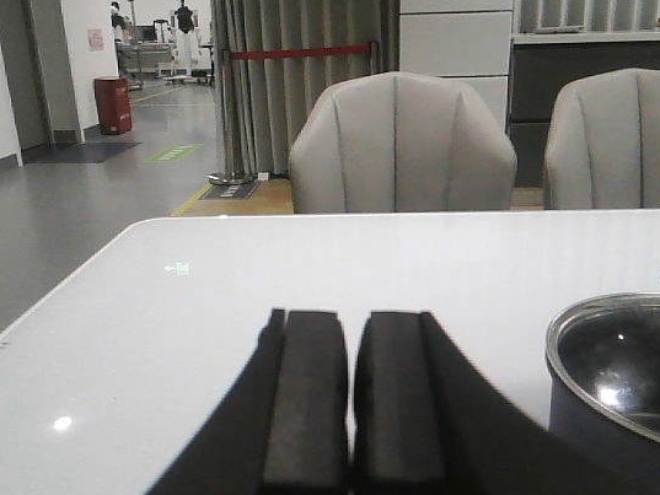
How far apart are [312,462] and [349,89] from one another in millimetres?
1264

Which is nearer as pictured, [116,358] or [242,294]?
[116,358]

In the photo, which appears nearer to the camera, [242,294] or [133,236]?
[242,294]

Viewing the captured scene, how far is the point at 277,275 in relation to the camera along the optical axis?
682 mm

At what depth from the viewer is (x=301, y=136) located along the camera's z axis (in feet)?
4.06

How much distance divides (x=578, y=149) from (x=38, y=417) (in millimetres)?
1083

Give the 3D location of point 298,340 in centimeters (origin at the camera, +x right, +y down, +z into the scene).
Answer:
(-0.5, 1.6, 10.4)

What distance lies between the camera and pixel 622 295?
1.294 feet

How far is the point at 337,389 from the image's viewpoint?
9.3 cm

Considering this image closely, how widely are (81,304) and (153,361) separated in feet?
0.51

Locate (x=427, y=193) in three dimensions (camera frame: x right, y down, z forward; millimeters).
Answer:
(212, -118, 1302)

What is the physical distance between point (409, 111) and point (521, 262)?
2.241 ft

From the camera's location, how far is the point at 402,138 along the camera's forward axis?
1309 mm

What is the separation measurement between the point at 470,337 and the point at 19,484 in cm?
35.5

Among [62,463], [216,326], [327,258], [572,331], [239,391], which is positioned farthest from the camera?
[327,258]

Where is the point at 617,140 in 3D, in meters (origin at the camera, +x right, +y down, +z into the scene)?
(0.605, -0.225, 1.244)

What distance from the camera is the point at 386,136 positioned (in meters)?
1.31

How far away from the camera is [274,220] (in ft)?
2.85

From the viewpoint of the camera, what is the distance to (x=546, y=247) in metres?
0.74

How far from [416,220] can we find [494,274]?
0.21 m

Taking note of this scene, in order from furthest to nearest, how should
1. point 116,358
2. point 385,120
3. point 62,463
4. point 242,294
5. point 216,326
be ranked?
1. point 385,120
2. point 242,294
3. point 216,326
4. point 116,358
5. point 62,463

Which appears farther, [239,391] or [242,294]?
[242,294]

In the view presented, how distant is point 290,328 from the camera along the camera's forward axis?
0.350ft
